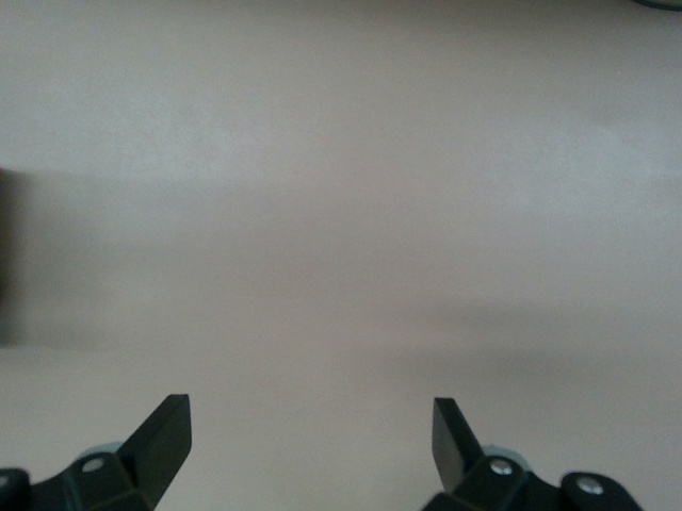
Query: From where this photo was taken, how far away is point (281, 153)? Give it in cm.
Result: 56.3 cm.
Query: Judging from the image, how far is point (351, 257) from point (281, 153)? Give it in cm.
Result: My estimate is 17.1 cm.
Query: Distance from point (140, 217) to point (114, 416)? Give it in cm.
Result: Close to 29.6 cm.
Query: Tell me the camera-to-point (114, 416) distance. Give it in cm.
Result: I'd say 59.9 cm.
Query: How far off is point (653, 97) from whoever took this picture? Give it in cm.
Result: Roughly 56.4 cm.
